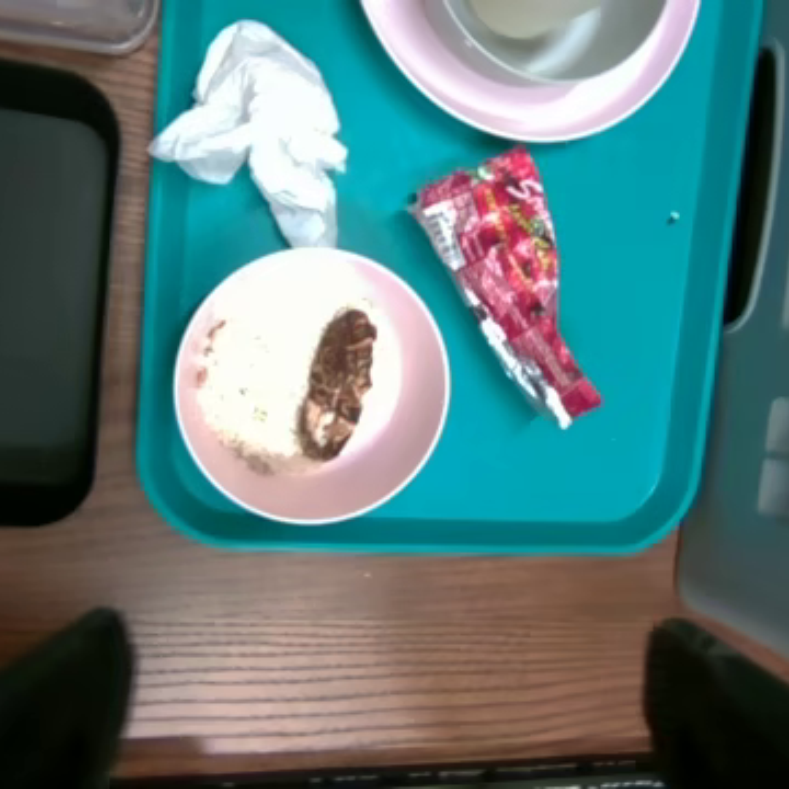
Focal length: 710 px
Turning the picture 90 degrees clockwise into portrait, which half would hold the tissue, the top or bottom?
Answer:
top
Hit the tissue from its left side, as seen in the image: would it move toward the picture's middle?
Answer:
yes
